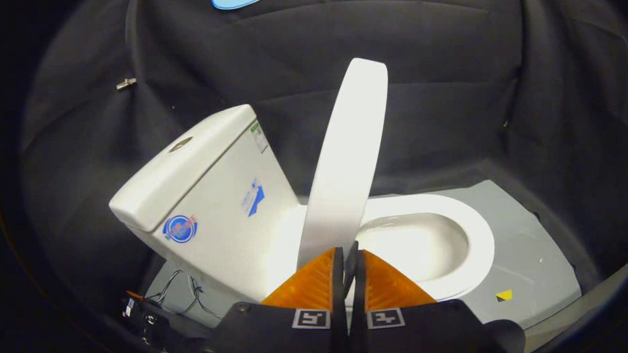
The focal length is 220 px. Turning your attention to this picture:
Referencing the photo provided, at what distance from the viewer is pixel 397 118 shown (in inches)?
30.24

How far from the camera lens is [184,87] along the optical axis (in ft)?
2.526

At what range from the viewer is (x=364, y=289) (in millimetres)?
95

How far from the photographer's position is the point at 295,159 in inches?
38.33

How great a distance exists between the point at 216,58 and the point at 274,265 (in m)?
0.801

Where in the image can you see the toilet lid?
(347,163)

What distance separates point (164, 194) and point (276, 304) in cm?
21.7

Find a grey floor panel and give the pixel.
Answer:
(535,258)

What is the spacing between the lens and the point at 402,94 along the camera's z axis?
701 millimetres

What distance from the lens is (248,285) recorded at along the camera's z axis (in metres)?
0.346

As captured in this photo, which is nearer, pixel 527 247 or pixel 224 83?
pixel 527 247

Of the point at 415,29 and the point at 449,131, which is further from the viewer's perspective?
the point at 449,131

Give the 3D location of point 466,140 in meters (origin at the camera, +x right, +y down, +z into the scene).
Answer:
(0.669, -0.173, 0.811)

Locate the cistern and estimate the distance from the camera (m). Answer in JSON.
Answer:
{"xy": [214, 190], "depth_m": 0.318}

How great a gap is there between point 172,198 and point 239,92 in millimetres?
672

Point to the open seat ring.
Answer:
[477, 238]

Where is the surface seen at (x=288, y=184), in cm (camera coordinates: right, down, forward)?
(-6.6, 2.4, 57.3)

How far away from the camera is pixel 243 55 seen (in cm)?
66.4

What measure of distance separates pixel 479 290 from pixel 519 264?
18.4 centimetres

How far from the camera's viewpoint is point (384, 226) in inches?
20.99

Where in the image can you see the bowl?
(416,245)
